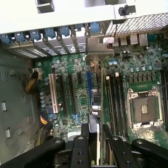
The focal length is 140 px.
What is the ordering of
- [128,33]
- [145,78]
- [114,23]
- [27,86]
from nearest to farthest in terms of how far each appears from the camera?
[114,23], [27,86], [128,33], [145,78]

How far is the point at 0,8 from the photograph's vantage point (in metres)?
0.320

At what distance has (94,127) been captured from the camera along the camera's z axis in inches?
5.25

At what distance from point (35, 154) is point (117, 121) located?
25.0 cm

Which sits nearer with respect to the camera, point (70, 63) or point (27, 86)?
point (27, 86)

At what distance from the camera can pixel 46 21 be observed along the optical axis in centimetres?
15.4

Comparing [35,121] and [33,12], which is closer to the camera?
[35,121]

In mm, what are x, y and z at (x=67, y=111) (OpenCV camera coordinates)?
(-36, 61, 307)

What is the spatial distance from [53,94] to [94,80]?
96mm

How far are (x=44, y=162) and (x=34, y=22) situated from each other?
13.9 centimetres

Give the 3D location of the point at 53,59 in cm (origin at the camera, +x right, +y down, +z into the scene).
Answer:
(-6.7, -5.5, 30.8)

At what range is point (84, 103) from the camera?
1.013 feet

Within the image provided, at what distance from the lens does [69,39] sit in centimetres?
20.5

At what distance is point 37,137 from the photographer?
23.1 cm

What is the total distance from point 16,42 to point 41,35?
3.8 cm

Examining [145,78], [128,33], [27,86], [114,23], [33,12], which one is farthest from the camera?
[33,12]

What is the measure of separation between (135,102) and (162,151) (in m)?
0.228

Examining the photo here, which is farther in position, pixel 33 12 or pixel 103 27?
pixel 33 12

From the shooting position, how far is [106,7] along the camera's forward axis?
0.504 feet

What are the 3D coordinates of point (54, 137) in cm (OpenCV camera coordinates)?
(-6.8, 12.1, 31.2)

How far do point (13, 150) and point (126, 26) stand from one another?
0.819 ft

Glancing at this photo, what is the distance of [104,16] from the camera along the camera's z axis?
15.4cm

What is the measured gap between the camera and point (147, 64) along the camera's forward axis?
30.4 cm
